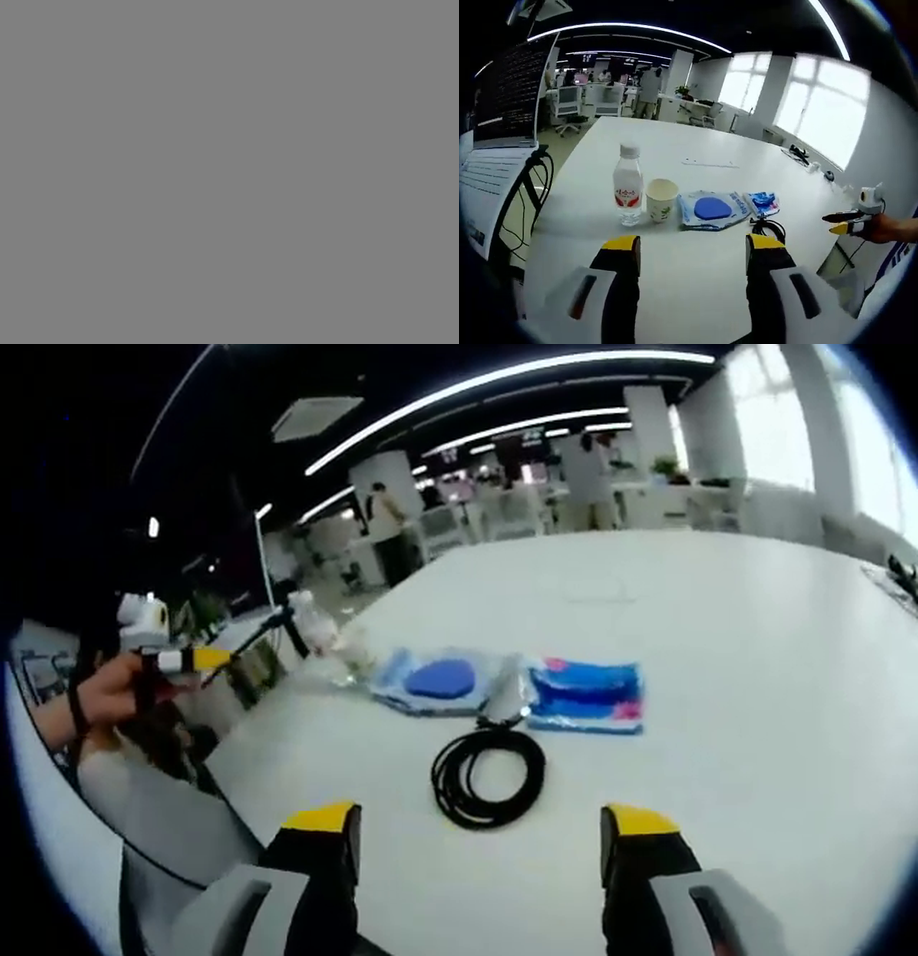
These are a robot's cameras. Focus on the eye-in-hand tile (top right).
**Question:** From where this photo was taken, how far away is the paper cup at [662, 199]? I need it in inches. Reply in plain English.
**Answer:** Approximately 11.2 inches.

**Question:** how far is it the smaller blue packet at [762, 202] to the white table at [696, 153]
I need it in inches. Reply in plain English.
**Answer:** About 14.8 inches, straight-line.

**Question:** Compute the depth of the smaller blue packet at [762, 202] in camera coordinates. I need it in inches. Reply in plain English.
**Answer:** Its depth is about 18.0 inches.

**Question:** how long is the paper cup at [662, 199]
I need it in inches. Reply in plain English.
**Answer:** About 3.8 inches, I think.

